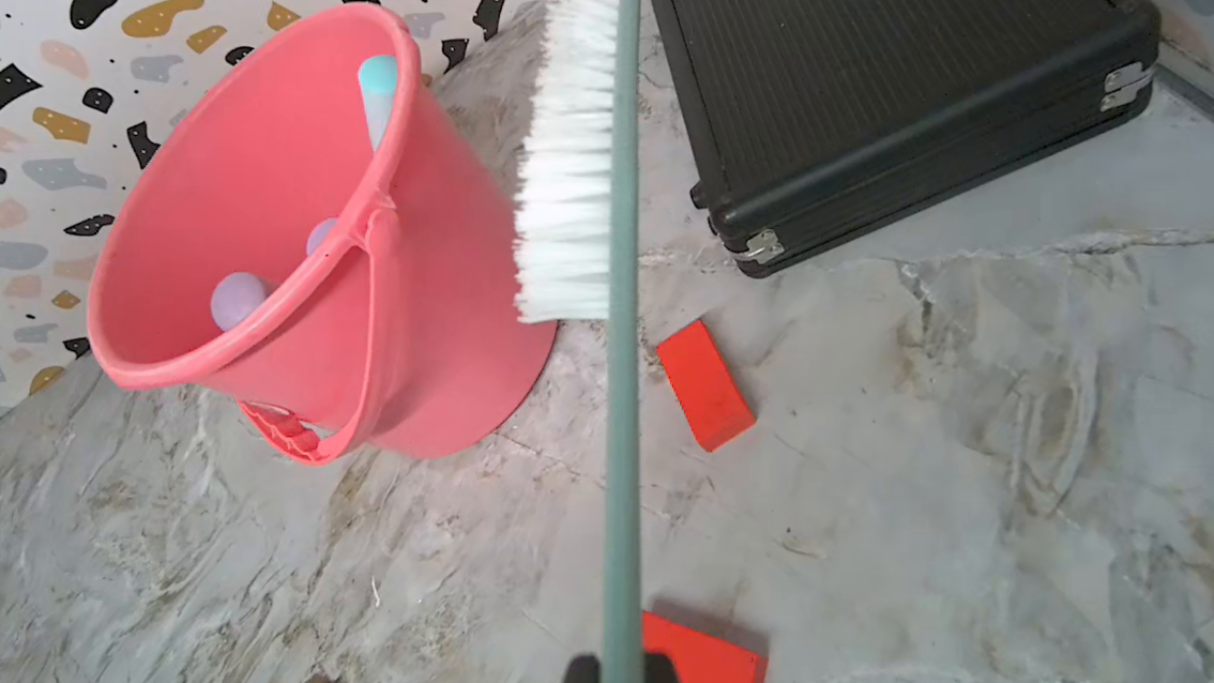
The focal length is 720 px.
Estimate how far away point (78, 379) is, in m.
0.710
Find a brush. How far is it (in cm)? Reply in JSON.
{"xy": [575, 203], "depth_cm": 11.9}
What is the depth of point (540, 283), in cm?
11.8
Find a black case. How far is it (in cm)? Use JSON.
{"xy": [910, 34], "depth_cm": 35.3}
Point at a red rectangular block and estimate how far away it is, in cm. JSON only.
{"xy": [717, 413], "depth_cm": 35.8}
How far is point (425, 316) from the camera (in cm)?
34.3
